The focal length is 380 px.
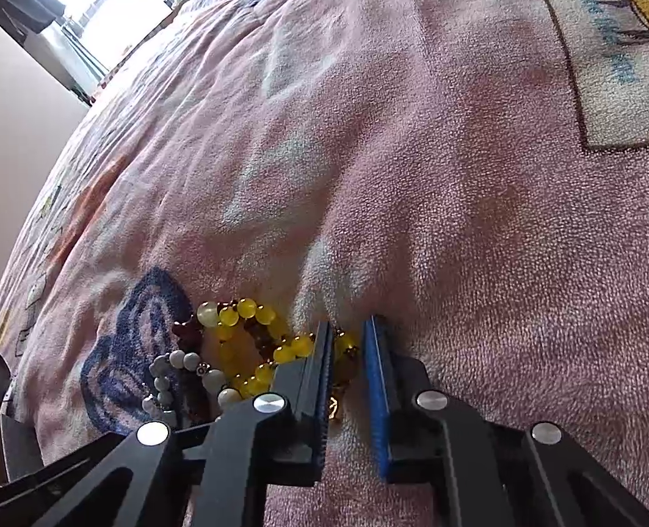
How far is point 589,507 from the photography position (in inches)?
1.63

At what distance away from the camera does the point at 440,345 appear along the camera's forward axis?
0.316 feet

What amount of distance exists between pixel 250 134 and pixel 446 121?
12.4 centimetres

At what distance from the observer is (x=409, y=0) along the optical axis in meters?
0.19

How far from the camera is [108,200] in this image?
30.9 cm

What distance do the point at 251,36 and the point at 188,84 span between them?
0.09 metres

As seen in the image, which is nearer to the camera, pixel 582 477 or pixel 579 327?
pixel 582 477

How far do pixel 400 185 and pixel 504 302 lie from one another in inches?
2.16

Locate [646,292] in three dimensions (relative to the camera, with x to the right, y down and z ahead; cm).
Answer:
(7.8, 0.9, 6.6)

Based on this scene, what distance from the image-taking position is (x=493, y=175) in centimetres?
10.4

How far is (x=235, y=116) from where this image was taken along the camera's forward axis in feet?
0.78

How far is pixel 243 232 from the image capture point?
0.17 metres

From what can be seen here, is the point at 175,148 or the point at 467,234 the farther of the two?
the point at 175,148

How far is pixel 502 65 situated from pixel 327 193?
0.09 metres

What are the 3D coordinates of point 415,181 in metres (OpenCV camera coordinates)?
(0.030, -0.027, 0.120)

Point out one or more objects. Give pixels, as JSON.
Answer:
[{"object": "yellow bead bracelet", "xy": [255, 339]}]

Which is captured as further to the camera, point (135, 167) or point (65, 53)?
point (65, 53)

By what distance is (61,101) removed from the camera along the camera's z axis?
5.160ft
